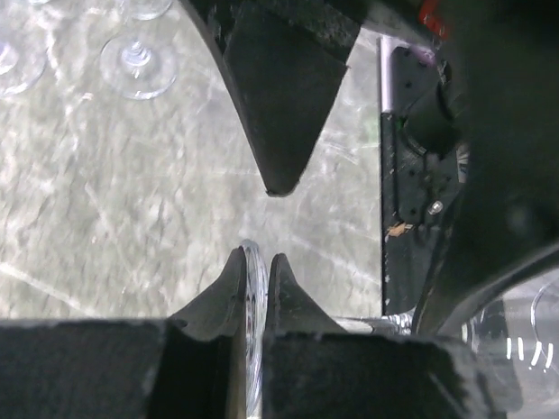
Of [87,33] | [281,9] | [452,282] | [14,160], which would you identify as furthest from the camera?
[87,33]

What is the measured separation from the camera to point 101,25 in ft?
1.092

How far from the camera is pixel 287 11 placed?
12.0 centimetres

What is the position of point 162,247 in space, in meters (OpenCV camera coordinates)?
(-0.097, 0.032, 0.294)

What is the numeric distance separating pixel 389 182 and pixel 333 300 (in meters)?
0.130

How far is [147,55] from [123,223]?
0.164 meters

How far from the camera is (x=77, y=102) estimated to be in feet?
1.017

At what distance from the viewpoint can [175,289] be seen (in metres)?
0.288

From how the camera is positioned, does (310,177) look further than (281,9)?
Yes

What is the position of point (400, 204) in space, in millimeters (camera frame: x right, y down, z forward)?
(117, -4, 340)

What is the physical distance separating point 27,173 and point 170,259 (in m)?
0.137

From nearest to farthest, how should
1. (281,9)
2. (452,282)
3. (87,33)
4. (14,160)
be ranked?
(452,282)
(281,9)
(14,160)
(87,33)

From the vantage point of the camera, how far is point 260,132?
0.141 metres

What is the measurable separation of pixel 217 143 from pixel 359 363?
311 mm

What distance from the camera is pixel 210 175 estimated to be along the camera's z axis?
1.042ft

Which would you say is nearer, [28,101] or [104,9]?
[28,101]

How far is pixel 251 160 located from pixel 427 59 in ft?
0.770

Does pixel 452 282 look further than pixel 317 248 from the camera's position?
No

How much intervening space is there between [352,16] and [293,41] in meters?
0.024

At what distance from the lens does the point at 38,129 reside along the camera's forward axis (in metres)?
0.298

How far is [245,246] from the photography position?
12.12 inches

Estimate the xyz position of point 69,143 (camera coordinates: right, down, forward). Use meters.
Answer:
(-0.179, -0.056, 0.300)

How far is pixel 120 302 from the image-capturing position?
0.277 metres
